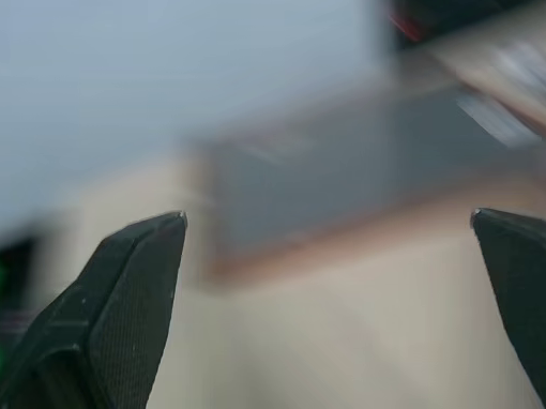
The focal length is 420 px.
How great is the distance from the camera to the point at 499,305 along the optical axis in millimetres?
91

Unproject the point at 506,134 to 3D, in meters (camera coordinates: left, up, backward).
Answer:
(-0.239, 0.072, -0.420)

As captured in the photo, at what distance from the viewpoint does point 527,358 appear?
8.0 centimetres

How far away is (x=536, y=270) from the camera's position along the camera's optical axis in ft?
0.246

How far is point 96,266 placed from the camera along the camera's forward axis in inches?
2.80

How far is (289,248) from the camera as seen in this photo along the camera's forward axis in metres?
0.358

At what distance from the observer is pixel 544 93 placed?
1.636ft

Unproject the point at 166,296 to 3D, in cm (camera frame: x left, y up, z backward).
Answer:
(2.2, -1.9, -9.1)

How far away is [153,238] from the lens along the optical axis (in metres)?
0.083

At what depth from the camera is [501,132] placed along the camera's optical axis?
16.75 inches

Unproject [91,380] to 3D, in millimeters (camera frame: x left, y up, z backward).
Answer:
(25, -25, -61)

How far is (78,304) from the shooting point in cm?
6.4

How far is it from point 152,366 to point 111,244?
0.025 metres
